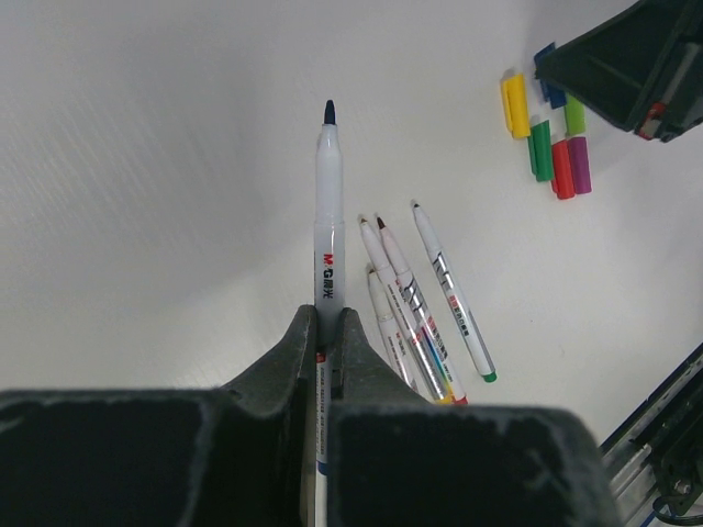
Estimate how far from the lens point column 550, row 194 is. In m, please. Close to 0.312 m.
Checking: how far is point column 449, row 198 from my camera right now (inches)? That's 10.8 in.
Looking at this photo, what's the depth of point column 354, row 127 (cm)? 24.5 cm or so.
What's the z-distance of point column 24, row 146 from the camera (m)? 0.182 m or so.
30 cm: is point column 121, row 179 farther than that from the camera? no
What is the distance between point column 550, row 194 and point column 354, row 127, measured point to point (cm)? Close to 16.1 cm.
